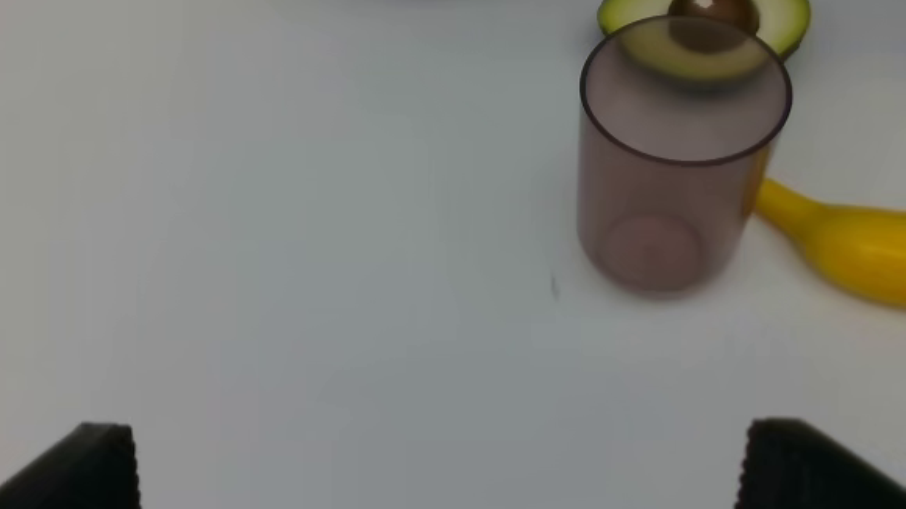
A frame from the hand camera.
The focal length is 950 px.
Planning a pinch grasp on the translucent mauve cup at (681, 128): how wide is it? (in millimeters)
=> 61mm
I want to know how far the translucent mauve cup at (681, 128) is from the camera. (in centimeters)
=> 34.5cm
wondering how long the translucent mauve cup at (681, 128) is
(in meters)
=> 0.102m
